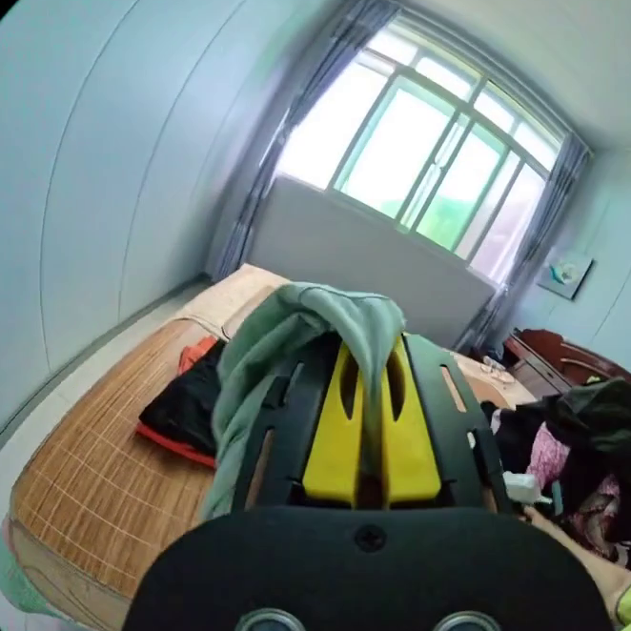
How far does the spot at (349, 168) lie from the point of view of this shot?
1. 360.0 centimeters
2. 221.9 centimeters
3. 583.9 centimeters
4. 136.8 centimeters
2. 221.9 centimeters
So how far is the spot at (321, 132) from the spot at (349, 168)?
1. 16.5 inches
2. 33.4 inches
1. 16.5 inches
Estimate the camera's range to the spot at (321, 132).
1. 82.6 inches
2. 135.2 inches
1. 82.6 inches
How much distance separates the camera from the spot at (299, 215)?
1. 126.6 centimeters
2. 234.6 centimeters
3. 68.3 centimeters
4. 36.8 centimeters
2. 234.6 centimeters
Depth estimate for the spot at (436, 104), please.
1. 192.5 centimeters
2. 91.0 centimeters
1. 192.5 centimeters
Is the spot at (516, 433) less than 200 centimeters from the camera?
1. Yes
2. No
1. Yes
